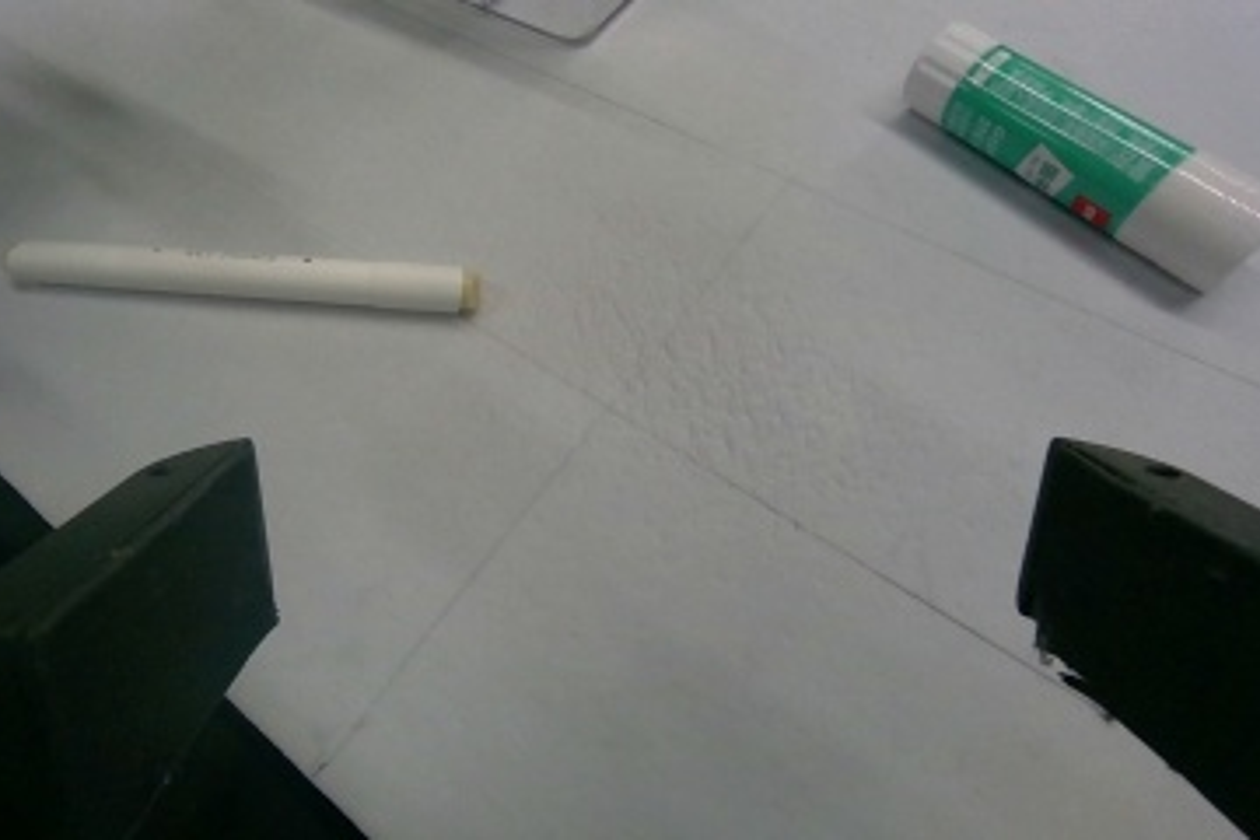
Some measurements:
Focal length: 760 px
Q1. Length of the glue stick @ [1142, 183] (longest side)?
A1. 9.5 centimetres

